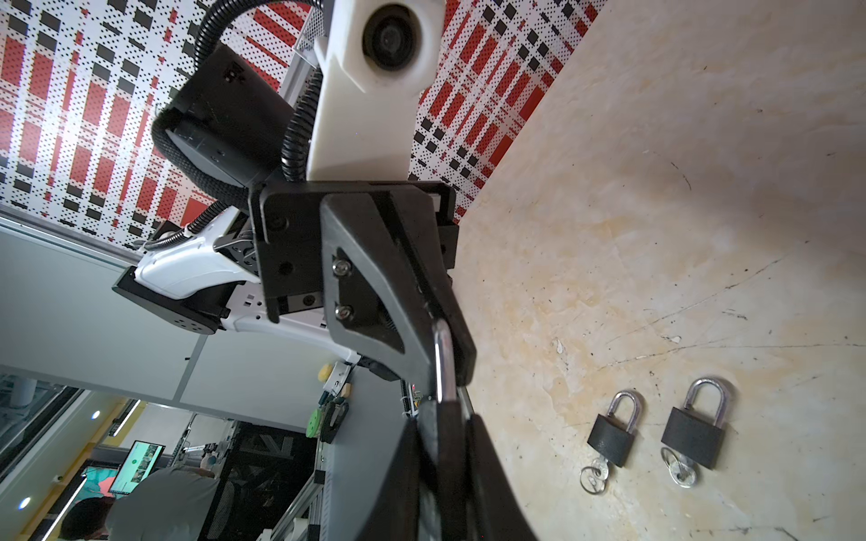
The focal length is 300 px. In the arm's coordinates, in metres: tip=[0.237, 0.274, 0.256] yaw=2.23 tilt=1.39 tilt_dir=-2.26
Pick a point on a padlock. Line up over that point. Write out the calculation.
Padlock: pixel (690, 436)
Going straight down, the gripper lands at: (435, 437)
Offset right in the picture ≈ 0.009 m
Offset up in the picture ≈ 0.046 m
Picture right, in the arm's axes = (cos(yaw), sin(yaw)) = (cos(2.23), sin(2.23)) = (-0.612, 0.790)
Picture up, in the arm's axes = (-sin(yaw), cos(yaw)) = (-0.790, -0.612)
Move = offset right × picture right + offset up × picture up = 0.009 × (-0.612, 0.790) + 0.046 × (-0.790, -0.612) = (-0.042, -0.021) m
Goal = tip + move = (0.237, 0.274) + (-0.042, -0.021) = (0.195, 0.253) m
Length of the move = √((-0.042)² + (-0.021)²) = 0.047 m
Lined up already (within 0.02 m)? 0.047 ≥ 0.02, so no
